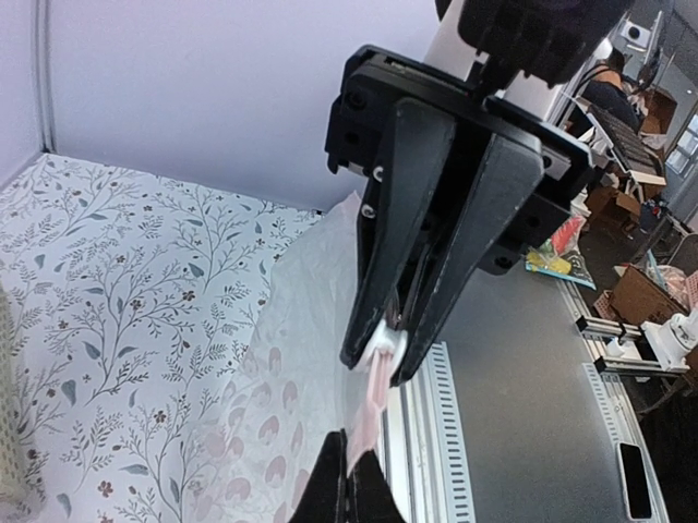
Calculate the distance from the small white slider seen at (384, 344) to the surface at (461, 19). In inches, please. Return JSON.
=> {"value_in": 3.5}
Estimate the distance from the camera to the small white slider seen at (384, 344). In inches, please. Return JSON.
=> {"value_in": 3.7}
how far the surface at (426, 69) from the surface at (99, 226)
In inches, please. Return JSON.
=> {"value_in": 22.8}
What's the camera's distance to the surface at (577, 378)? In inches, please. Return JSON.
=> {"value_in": 23.1}
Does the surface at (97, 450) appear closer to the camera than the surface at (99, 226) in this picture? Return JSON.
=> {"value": true}
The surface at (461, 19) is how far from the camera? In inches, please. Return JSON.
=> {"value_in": 3.2}
